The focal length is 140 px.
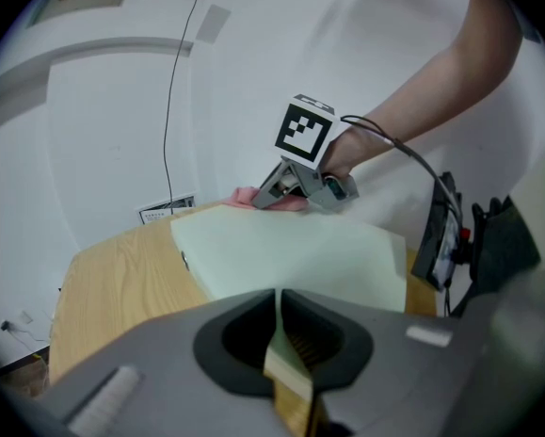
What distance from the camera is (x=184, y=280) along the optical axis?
0.606 feet

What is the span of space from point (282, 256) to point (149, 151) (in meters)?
0.740

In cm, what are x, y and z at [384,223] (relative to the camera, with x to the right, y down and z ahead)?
(25.5, 1.2, 27.4)

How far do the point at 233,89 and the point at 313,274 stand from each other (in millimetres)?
657

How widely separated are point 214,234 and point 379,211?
0.336 metres

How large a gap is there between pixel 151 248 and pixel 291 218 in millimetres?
292

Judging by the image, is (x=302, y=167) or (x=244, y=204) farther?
(x=244, y=204)

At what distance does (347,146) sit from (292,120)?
0.270 feet

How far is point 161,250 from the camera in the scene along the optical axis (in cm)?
24.0

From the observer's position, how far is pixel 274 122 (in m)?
0.376

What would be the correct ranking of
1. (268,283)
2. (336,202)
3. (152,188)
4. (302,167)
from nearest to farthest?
(268,283), (302,167), (336,202), (152,188)

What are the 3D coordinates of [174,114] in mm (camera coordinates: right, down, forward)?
(-451, -479, 491)

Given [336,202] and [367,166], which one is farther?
[367,166]

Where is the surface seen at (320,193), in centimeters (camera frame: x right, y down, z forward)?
(7.5, -3.9, 21.3)

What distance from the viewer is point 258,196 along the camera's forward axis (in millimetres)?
244

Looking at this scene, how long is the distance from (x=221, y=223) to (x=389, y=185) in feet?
1.098

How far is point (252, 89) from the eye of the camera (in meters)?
0.375

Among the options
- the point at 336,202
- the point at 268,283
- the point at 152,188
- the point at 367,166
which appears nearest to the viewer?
the point at 268,283

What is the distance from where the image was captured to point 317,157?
152 millimetres

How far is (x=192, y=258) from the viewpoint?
0.495 ft

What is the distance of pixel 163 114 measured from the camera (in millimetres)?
458

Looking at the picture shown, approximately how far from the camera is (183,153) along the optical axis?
0.594 meters
